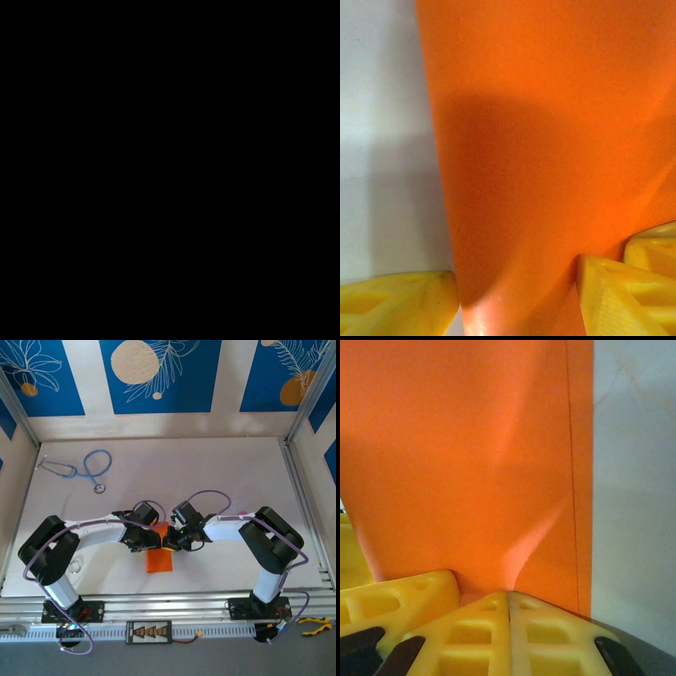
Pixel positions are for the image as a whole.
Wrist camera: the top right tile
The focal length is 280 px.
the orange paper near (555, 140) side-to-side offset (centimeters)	1.4 to the right
